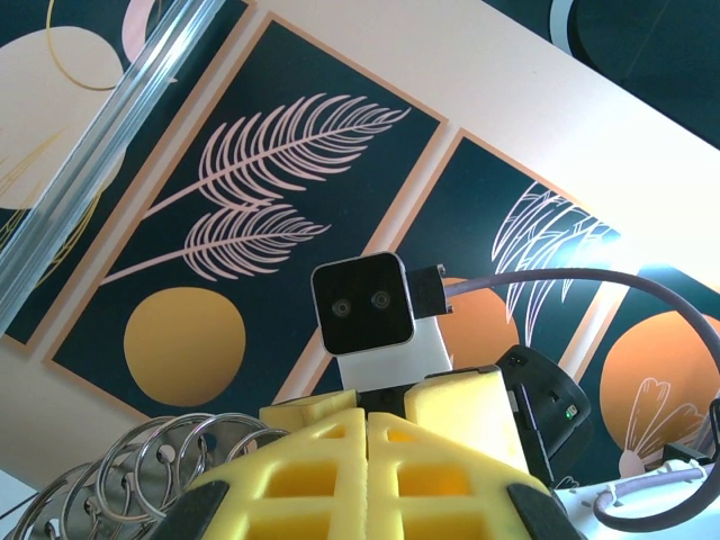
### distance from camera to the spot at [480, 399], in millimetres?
117 millimetres

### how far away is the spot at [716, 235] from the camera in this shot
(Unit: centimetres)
71.3 centimetres

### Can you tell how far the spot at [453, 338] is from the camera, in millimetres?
682 millimetres

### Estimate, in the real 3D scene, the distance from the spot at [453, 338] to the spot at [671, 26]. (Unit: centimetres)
247.0 centimetres

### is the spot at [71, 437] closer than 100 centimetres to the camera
yes

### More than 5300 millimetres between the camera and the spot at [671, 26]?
no

